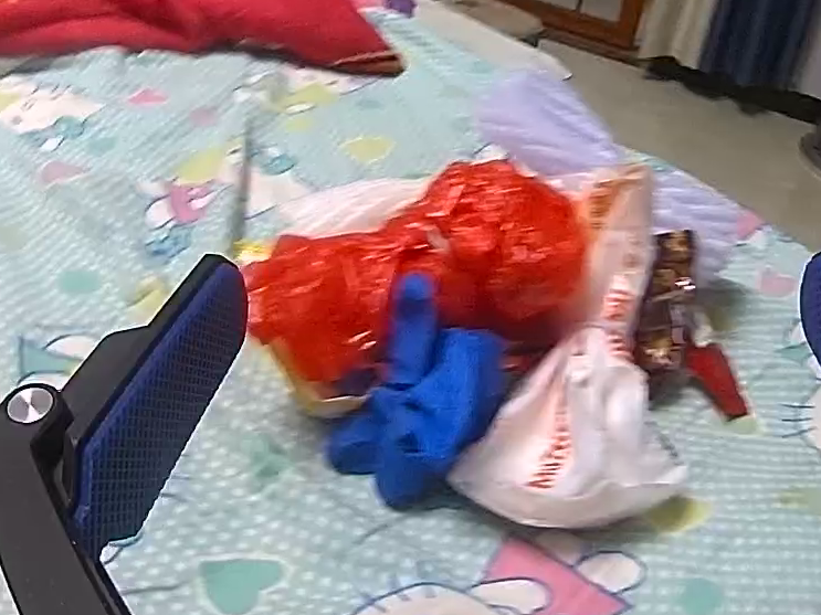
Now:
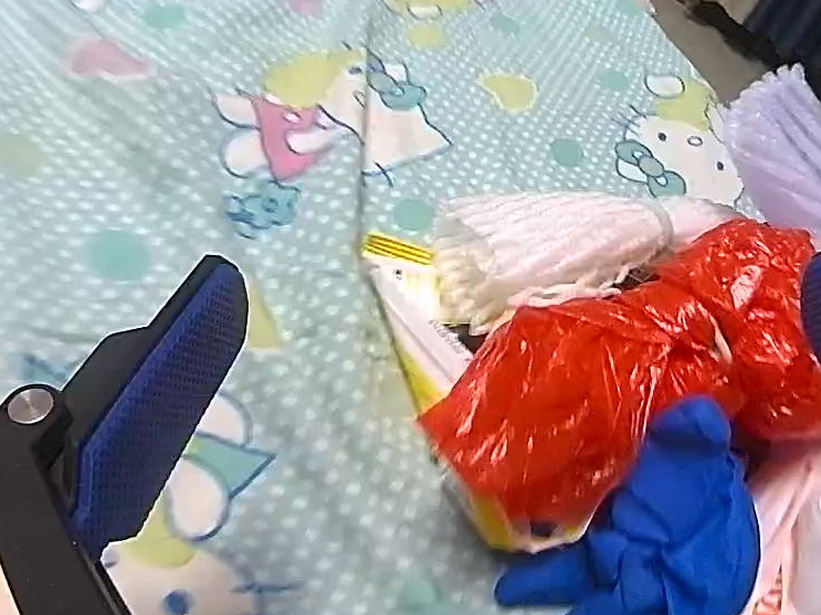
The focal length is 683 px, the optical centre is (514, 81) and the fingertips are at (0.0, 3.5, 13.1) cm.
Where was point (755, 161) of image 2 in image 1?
[502, 130]
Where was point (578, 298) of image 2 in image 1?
[342, 236]
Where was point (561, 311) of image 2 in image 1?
[321, 241]
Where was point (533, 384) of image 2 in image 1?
[303, 288]
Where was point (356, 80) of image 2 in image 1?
[235, 157]
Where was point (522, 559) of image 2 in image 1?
[335, 424]
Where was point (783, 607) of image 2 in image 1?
[566, 458]
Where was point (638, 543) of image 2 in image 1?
[397, 390]
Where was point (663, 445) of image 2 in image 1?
[401, 316]
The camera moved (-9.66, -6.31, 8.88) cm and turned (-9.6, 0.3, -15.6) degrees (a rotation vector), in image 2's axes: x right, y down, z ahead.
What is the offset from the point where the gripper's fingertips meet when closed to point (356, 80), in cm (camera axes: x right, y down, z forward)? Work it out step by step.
Match in image 1: (235, 157)
Lens distortion: too large to triangulate
Depth by eye ≈ 28.7 cm
Right of the camera ≈ -6.8 cm
Down from the camera ≈ 0.0 cm
Offset = (right, down, depth) - fingertips = (-6.8, 0.0, 28.7) - (0.0, 3.5, 13.1) = (-6.8, -3.5, 15.6) cm
Would closing now pinch that exact spot? no
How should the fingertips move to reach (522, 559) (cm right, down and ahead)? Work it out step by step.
Match in image 1: (335, 424)
Lens distortion: too large to triangulate
Depth by eye ≈ 15.5 cm
Right of the camera ≈ 0.2 cm
Down from the camera ≈ 13.3 cm
Offset = (right, down, depth) - fingertips = (0.2, 13.3, 15.5) - (0.0, 3.5, 13.1) = (0.2, 9.8, 2.4) cm
Would closing now pinch that exact spot? no
